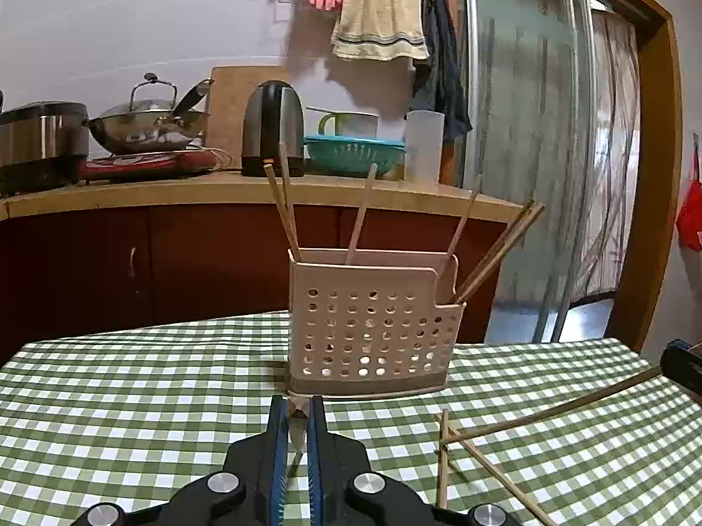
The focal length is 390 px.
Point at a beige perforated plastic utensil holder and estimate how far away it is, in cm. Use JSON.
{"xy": [372, 331], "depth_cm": 36.6}
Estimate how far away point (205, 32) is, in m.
0.98
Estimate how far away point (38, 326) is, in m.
0.76
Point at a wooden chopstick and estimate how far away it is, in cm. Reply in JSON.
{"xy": [521, 224], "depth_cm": 29.9}
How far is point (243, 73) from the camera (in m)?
1.03
